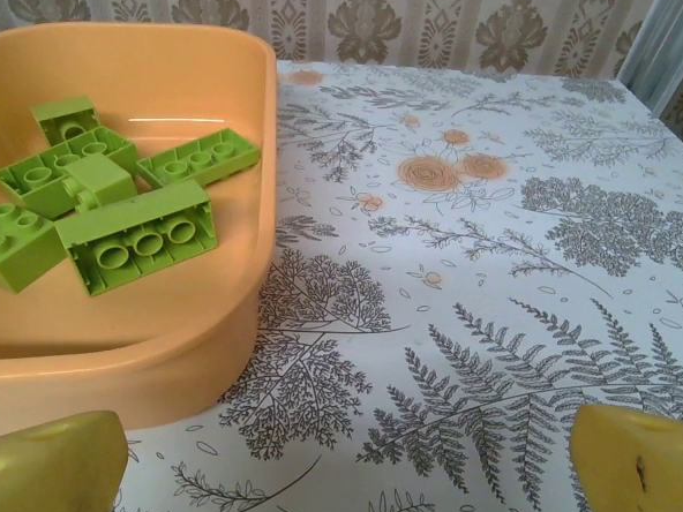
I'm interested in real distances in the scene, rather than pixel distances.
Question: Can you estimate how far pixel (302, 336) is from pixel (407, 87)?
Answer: 27 cm

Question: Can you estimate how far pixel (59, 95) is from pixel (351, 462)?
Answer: 27 cm

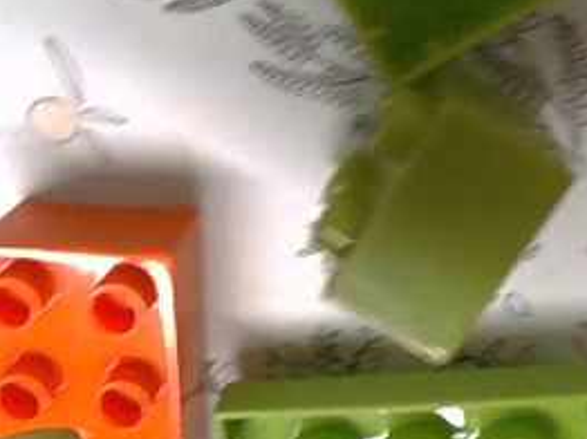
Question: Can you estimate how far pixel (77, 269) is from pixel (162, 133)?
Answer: 3 cm

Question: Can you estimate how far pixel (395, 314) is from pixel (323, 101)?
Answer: 4 cm

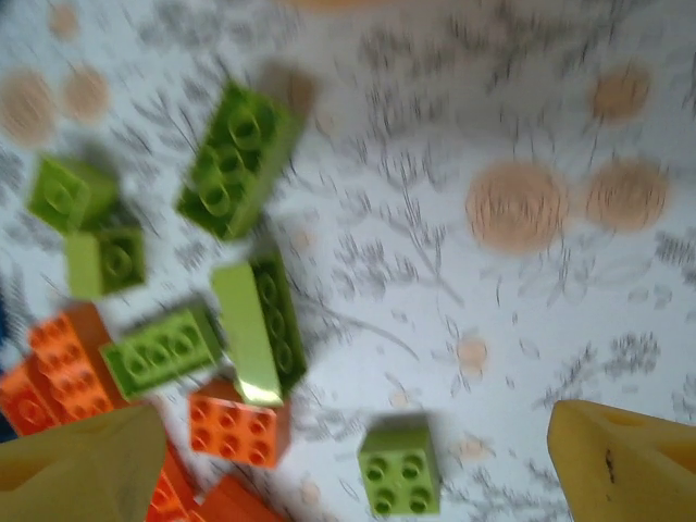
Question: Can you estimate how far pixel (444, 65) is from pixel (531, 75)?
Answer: 3 cm

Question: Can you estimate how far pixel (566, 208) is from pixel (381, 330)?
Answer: 9 cm

